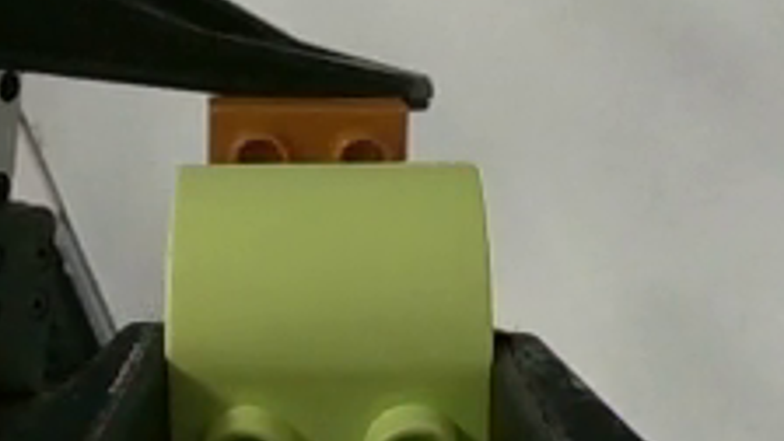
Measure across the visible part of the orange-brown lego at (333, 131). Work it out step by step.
Actual size ~ 3.1 cm
Edge pixels: (211, 131), (407, 131)
Apparent size = 407 - 211 = 196 px
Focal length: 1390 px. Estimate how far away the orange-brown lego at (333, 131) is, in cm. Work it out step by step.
Depth = focal length * actual size / apparent size = 1390 * 3.1 / 196 = 22.0 cm
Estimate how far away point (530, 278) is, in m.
0.432
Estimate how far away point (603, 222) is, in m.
0.412
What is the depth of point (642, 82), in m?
0.407
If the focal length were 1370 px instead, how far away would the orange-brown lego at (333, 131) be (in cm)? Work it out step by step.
Depth = focal length * actual size / apparent size = 1370 * 3.1 / 196 = 21.7 cm
